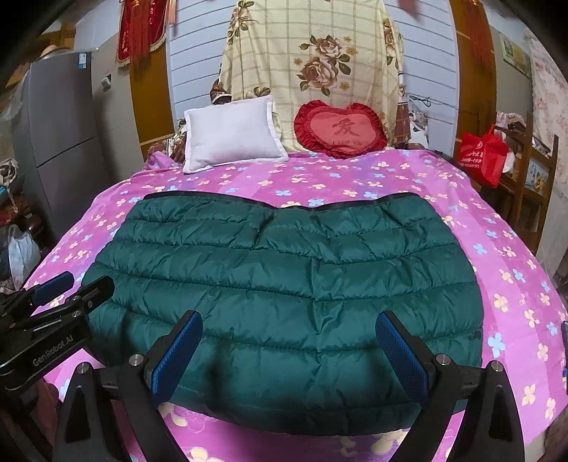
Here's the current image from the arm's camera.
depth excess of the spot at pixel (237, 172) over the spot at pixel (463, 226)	31.6 cm
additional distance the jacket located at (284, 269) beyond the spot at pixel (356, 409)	6.3 cm
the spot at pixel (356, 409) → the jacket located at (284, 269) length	12.3 cm
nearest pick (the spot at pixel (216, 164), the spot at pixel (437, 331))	the spot at pixel (437, 331)
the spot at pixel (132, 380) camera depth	5.2 cm
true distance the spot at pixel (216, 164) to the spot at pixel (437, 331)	87.6 cm
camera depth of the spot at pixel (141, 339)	14.3 cm
